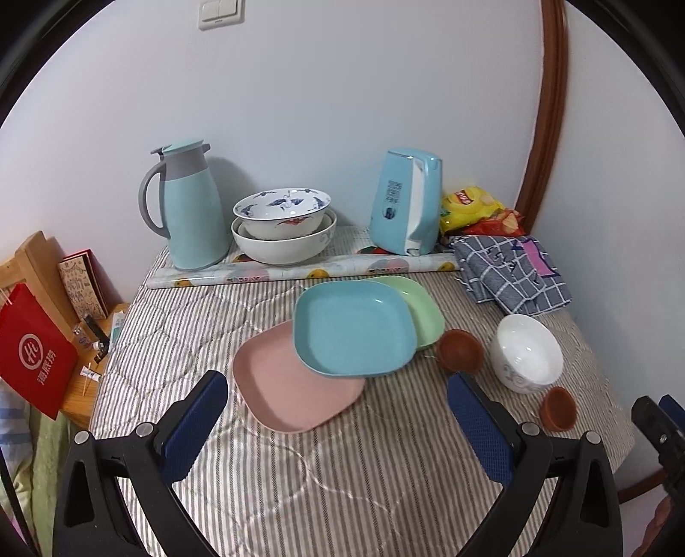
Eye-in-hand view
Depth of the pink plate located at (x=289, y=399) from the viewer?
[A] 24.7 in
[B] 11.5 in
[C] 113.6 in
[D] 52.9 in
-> [B]
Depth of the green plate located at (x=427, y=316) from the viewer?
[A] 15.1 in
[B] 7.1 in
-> [A]
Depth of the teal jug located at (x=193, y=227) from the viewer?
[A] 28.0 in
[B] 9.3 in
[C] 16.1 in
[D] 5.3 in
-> [C]
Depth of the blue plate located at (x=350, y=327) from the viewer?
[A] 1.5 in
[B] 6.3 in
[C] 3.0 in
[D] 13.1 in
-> [D]
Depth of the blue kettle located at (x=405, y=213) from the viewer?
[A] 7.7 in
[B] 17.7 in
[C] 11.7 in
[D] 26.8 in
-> [B]
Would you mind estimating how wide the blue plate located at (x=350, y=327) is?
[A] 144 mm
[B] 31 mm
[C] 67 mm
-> [A]
